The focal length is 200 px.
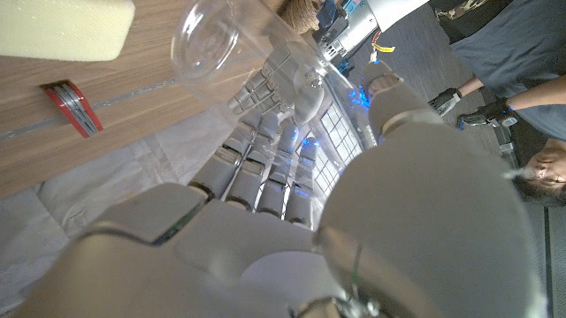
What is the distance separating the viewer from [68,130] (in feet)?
1.102

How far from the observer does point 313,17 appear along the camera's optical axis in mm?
352

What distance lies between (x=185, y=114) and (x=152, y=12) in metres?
0.402

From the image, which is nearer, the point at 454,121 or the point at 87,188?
the point at 87,188

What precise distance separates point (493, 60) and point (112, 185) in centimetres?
168.9

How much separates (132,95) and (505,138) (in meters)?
2.196

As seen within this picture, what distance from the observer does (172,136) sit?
60.7cm

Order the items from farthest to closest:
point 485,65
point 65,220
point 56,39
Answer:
point 485,65, point 65,220, point 56,39

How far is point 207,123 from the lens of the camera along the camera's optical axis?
666 mm

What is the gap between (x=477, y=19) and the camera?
0.964m

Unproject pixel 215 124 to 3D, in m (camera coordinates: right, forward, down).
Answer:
(-0.246, 0.680, -0.134)

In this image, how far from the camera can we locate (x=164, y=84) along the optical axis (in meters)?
0.380

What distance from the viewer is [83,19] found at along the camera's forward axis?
0.566 feet

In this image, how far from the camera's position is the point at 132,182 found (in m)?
0.536

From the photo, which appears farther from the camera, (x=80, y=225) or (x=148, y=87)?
(x=80, y=225)

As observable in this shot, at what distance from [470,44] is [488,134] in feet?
2.816

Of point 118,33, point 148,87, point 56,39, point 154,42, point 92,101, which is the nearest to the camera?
point 56,39

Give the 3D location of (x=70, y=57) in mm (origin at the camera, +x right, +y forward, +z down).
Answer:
(-213, 194, -99)

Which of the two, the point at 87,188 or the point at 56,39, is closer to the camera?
the point at 56,39

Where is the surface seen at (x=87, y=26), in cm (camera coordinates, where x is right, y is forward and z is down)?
(-18.1, 17.9, -11.7)

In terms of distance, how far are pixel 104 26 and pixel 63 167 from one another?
0.437 metres

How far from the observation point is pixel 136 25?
0.761ft

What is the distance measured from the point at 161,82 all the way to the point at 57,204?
38.7cm
